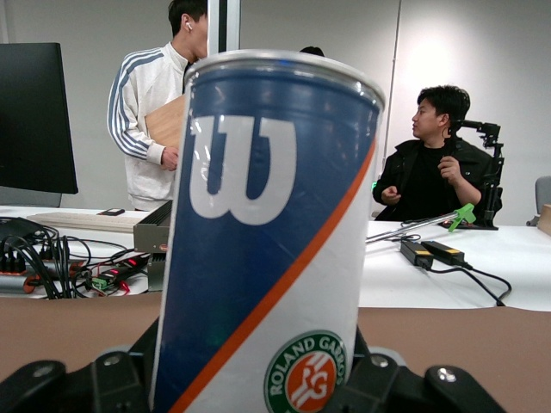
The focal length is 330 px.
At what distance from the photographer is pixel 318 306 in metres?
0.098

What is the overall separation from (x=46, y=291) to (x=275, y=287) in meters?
0.600

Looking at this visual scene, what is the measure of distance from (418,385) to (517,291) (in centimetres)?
73.2

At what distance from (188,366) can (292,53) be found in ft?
0.310

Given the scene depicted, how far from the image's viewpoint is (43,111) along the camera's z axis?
694 millimetres

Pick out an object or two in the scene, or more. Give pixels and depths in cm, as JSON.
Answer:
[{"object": "tennis ball can", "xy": [266, 214], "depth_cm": 9.3}]

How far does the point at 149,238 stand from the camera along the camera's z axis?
1.951 ft

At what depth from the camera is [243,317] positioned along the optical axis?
0.094m

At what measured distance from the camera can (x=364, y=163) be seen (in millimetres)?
103

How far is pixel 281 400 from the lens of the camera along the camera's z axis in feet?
0.310

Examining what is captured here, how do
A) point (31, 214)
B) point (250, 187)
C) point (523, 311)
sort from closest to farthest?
point (250, 187)
point (523, 311)
point (31, 214)

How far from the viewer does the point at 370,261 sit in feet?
2.637

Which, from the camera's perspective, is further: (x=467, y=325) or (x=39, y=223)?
(x=39, y=223)

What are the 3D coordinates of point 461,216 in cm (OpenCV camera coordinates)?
(57.7, 1.9, 104.6)

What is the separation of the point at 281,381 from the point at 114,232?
0.955m

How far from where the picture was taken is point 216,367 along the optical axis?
0.094 meters

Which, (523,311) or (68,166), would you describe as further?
(68,166)

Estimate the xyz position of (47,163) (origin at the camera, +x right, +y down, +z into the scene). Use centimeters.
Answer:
(-50.8, -10.2, 72.9)
